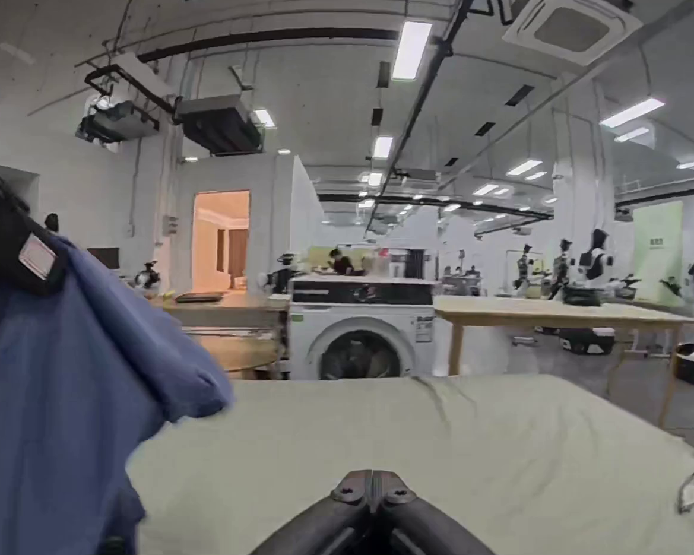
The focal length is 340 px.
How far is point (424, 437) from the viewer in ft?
1.867

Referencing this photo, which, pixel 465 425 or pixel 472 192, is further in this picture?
pixel 472 192

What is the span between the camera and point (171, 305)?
1.433 meters

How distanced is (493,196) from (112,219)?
866.0cm

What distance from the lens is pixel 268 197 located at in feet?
20.587

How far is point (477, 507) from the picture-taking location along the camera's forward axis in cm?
35.7

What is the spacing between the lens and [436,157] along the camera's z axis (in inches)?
348.77

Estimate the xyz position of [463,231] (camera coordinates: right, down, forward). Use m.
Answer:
(2.778, -1.162, 7.771)

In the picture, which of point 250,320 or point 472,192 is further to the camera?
point 472,192

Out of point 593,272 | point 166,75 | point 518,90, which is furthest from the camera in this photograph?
point 518,90

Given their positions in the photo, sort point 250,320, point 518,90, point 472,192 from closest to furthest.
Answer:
point 250,320, point 518,90, point 472,192

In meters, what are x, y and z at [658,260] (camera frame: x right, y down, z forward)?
(4.221, -0.412, 3.306)

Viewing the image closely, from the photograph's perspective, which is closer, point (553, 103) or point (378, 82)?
point (553, 103)

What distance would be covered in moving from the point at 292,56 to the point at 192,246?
428.3cm

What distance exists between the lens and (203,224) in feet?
22.115

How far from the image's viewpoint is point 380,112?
820.5cm

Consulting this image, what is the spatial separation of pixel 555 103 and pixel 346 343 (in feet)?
23.926

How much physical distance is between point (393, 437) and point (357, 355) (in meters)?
0.792

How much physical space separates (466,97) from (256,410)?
8.602 metres

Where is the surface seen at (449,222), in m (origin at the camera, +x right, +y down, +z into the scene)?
(2.431, -1.365, 7.814)

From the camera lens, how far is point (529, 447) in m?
0.506

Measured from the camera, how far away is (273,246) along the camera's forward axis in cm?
628.5

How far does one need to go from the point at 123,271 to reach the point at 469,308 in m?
6.106
